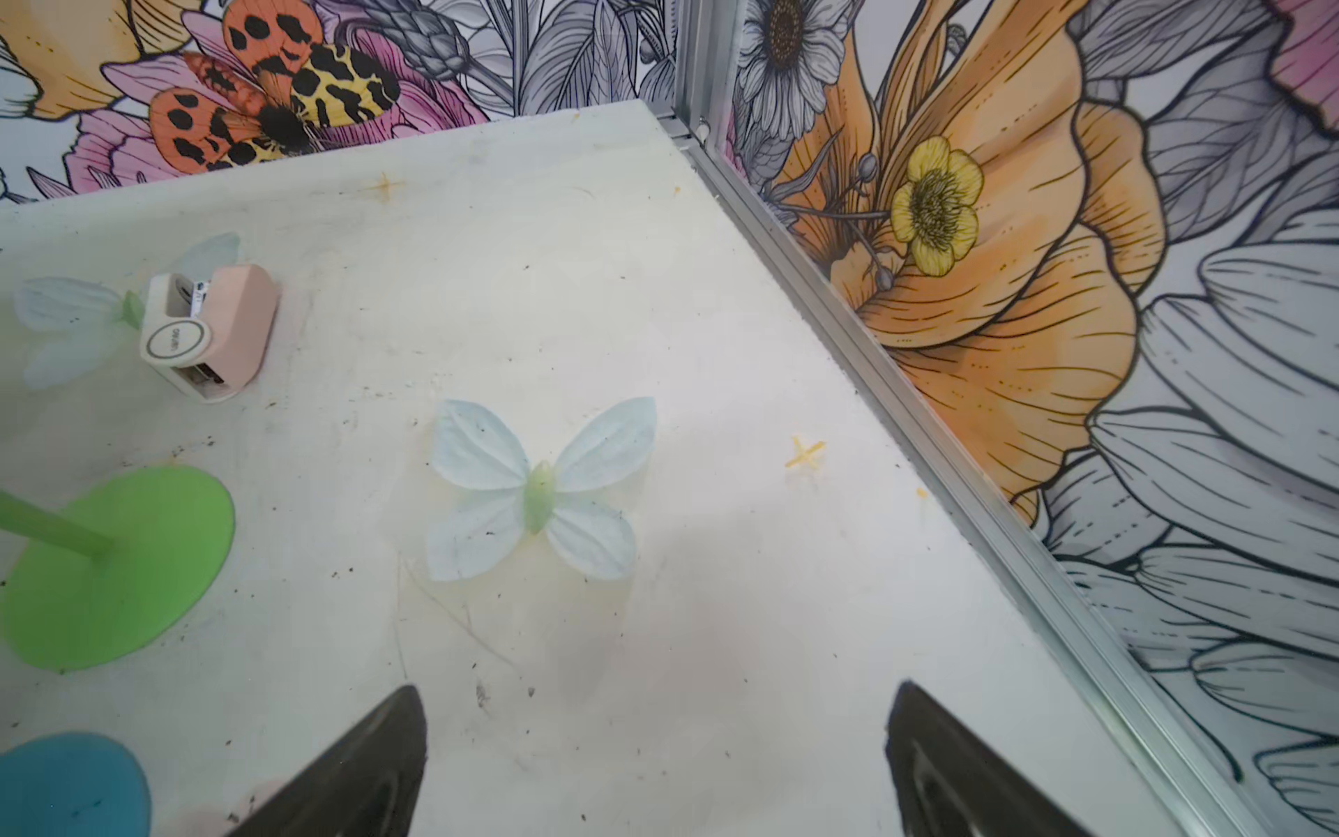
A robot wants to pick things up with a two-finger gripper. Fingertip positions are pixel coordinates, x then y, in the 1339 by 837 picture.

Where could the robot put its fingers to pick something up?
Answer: [[139, 376], [301, 328]]

